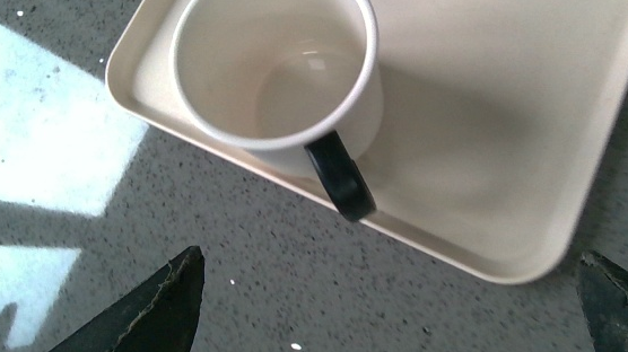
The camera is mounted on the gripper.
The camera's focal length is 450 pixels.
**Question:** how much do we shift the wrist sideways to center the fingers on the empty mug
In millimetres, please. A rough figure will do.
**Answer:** left: 56 millimeters

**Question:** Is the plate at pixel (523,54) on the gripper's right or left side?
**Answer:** right

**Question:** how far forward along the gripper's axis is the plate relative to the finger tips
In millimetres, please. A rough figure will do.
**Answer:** 193 millimeters

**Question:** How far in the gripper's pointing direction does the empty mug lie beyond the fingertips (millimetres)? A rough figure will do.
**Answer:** 198 millimeters

